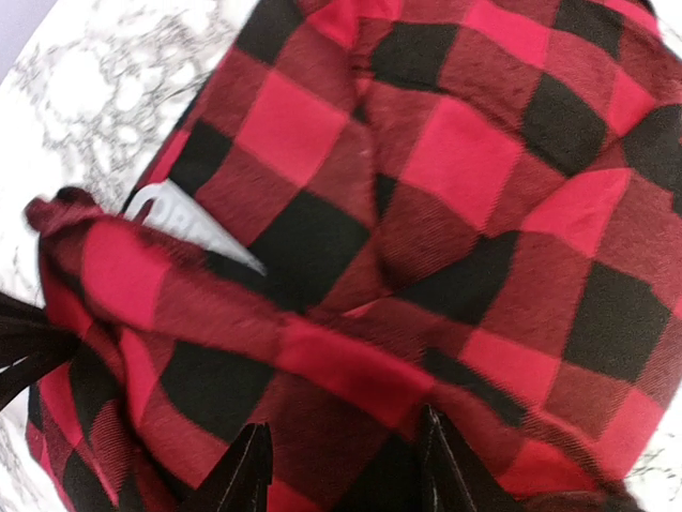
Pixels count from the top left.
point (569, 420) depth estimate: 11.0 cm.
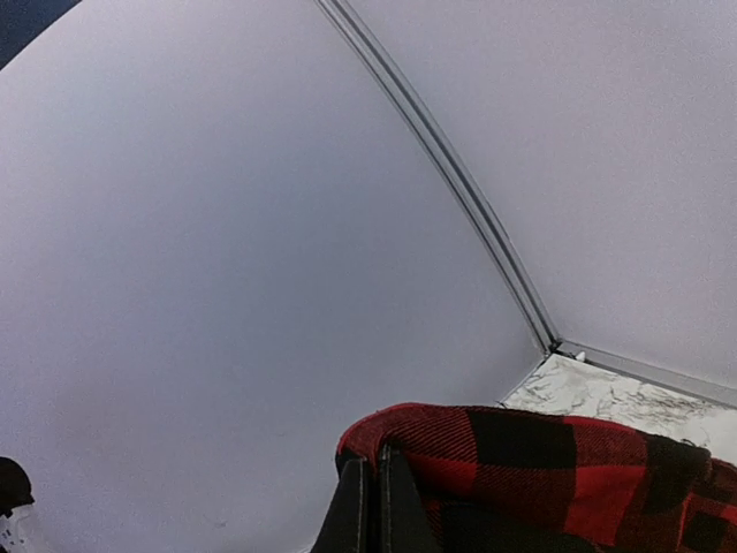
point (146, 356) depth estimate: 49.6 cm.
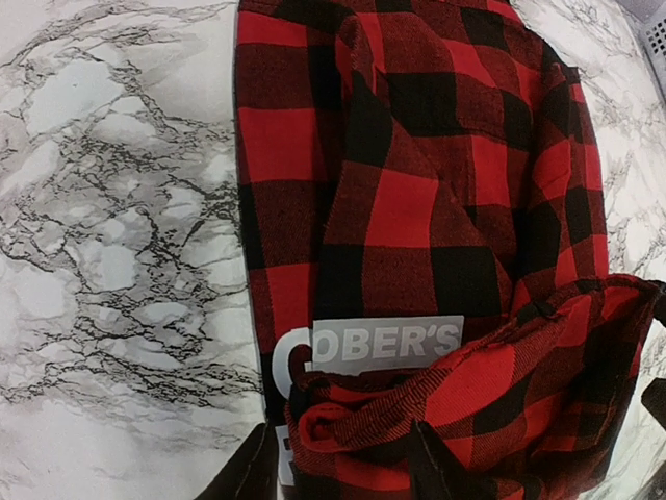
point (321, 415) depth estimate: 10.6 cm.
